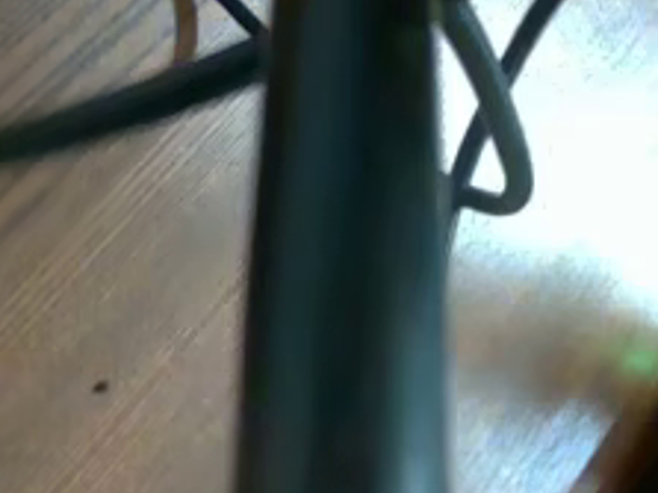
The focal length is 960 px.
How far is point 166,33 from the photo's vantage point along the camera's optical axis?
0.956 ft

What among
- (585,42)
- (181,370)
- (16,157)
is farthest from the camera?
(585,42)

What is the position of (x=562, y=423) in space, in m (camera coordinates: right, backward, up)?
(0.105, -0.431, -0.080)

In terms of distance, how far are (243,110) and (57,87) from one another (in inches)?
2.44

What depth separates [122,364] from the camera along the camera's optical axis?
0.997 feet

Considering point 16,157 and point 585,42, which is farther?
point 585,42

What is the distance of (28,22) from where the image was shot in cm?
26.9

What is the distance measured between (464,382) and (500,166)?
89 millimetres

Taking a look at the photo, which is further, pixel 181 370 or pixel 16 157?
pixel 181 370

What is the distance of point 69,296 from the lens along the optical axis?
11.41 inches

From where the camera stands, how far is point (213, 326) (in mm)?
320

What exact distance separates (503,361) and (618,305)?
0.242 feet

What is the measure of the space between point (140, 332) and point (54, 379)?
0.097 feet

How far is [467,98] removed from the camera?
361 mm

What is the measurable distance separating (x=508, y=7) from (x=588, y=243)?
11.4 cm

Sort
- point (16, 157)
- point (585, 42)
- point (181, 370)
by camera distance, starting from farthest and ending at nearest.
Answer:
point (585, 42) → point (181, 370) → point (16, 157)

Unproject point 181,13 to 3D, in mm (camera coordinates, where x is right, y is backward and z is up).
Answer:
(-45, -293, 71)

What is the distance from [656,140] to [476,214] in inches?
4.47

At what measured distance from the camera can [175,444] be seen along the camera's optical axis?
319 millimetres

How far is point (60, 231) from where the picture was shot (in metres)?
0.28

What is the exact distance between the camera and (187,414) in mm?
320

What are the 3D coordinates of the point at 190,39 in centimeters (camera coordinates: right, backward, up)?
(-4.3, -29.6, 6.4)
